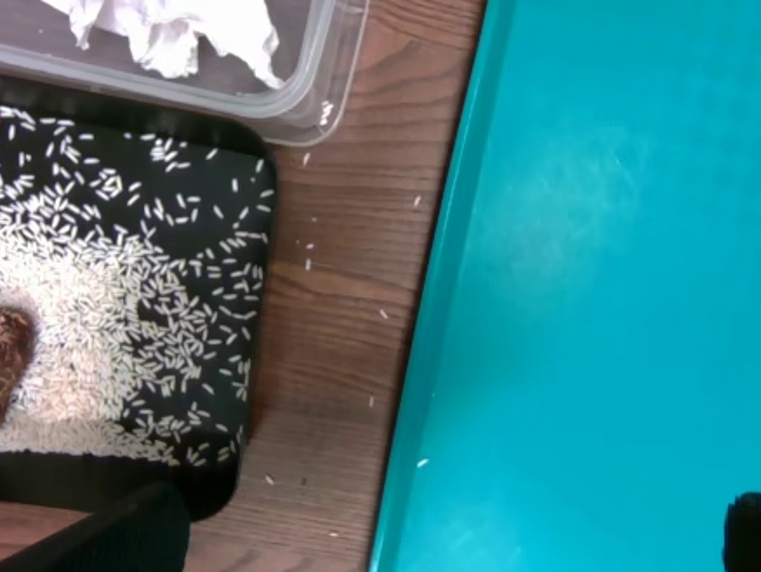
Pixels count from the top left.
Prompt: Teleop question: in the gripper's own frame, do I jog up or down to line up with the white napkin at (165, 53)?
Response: up

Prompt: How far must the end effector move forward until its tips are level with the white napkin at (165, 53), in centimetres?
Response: 19.9 centimeters

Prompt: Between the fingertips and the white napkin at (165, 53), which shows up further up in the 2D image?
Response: the white napkin at (165, 53)

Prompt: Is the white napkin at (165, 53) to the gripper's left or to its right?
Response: left

